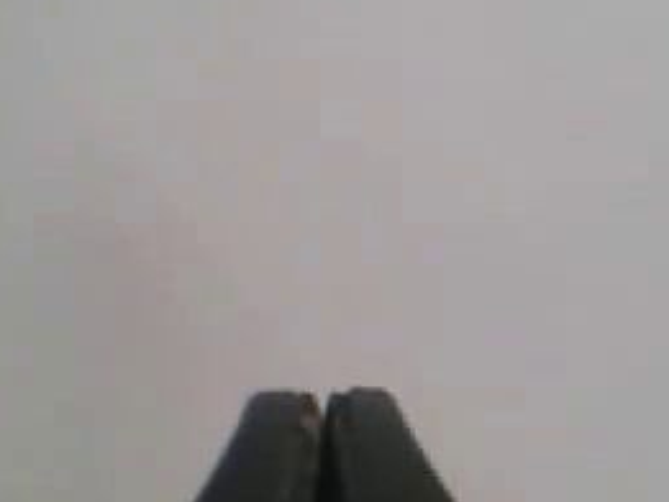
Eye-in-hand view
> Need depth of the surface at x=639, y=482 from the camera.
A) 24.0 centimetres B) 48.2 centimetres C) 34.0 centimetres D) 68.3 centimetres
D
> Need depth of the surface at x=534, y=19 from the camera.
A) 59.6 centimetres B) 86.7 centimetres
A
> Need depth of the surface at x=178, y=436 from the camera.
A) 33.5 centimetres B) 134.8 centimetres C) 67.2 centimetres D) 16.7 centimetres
C
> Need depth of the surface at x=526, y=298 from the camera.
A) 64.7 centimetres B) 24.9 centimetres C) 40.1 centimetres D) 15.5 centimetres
A
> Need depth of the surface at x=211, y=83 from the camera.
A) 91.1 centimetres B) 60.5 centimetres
B
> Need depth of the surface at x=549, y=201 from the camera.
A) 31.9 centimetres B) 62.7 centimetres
B
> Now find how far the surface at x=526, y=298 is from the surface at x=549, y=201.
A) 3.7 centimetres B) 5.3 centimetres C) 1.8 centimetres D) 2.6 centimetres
B
